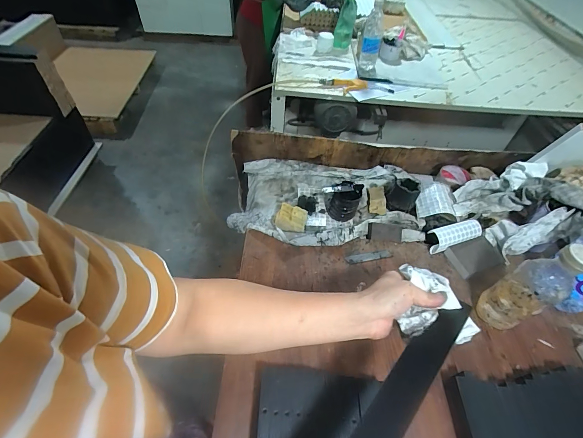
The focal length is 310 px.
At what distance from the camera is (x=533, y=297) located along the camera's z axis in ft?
1.551

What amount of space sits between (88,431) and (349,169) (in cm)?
75.6

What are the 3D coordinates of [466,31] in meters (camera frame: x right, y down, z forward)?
(0.814, -0.872, 1.442)

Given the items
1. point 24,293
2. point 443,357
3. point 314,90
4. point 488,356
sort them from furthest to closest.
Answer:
point 314,90, point 488,356, point 443,357, point 24,293

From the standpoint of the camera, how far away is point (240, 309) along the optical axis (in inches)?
13.70

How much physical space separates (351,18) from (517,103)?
2.216 ft

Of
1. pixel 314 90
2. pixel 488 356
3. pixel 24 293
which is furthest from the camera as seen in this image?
pixel 314 90

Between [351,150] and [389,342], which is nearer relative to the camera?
[389,342]

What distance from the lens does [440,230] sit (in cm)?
64.2

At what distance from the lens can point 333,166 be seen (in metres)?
0.845

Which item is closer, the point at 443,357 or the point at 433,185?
the point at 443,357

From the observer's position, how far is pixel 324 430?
417mm

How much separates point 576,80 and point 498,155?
0.832 meters

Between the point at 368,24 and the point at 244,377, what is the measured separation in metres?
1.110

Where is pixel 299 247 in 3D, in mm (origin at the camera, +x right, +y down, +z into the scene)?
(18, 59, 645)

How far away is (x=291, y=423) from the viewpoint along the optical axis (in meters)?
0.421

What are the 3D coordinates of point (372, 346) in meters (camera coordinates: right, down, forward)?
(0.136, 0.215, 0.524)

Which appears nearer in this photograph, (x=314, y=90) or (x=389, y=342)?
(x=389, y=342)

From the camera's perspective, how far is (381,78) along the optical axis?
1.139 meters

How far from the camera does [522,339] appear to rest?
559mm

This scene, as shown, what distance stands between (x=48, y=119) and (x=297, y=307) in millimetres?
1965

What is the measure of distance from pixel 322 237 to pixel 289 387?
0.974 ft

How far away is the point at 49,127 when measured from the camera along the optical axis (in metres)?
1.683
